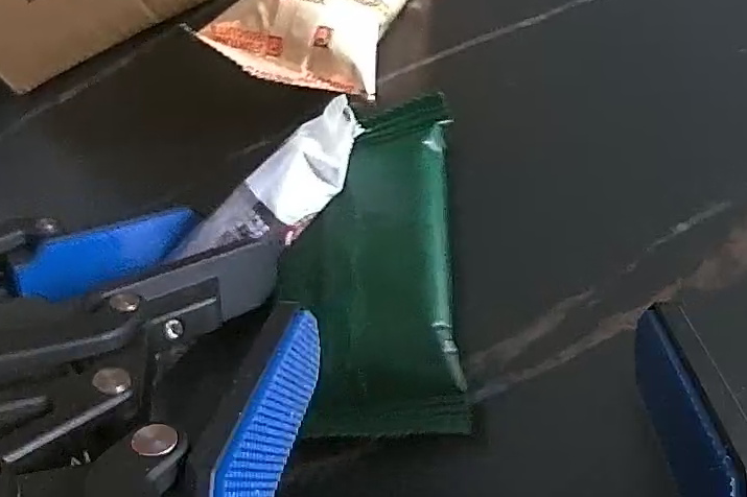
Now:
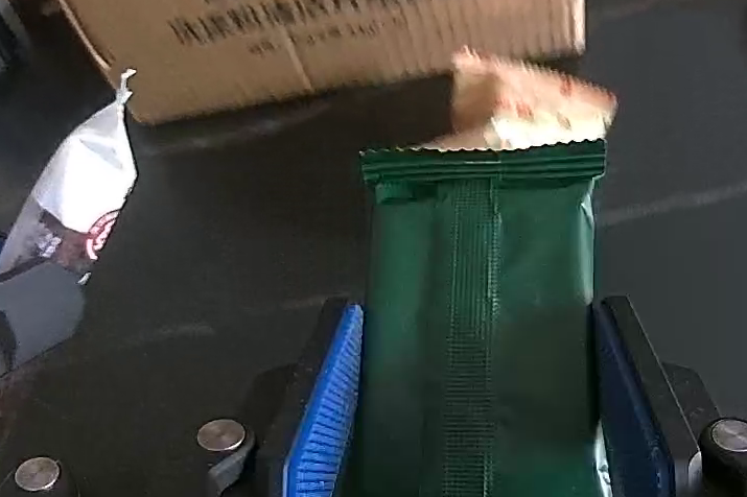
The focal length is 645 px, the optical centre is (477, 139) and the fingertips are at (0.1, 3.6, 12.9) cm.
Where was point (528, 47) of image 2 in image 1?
out of view
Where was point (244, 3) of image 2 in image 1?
out of view
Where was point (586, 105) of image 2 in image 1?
out of view
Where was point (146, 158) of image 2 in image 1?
[26, 122]
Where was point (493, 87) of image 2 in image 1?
out of view
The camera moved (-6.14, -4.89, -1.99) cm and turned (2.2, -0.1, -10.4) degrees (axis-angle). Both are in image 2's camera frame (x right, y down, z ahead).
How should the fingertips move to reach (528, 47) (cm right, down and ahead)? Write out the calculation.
Match in image 1: out of view, so can't triangulate
Depth by eye ≈ 28.8 cm
Right of the camera = (x - centre x) × depth / focal length = (528 - 477) × 28.8 / 645 = 2.3 cm
Down from the camera = (y - centre y) × depth / focal length = (47 - 139) × 28.8 / 645 = -4.1 cm
Offset = (right, down, depth) - fingertips = (2.3, -4.1, 28.8) - (0.1, 3.6, 12.9) = (2.2, -7.7, 15.9) cm
Between the fingers? no
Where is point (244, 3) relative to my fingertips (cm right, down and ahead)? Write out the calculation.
Match in image 1: out of view, so can't triangulate
Depth by eye ≈ 25.6 cm
Right of the camera ≈ -9.8 cm
Down from the camera ≈ -5.8 cm
Offset = (right, down, depth) - fingertips = (-9.8, -5.8, 25.6) - (0.1, 3.6, 12.9) = (-9.9, -9.4, 12.7) cm
Between the fingers? no
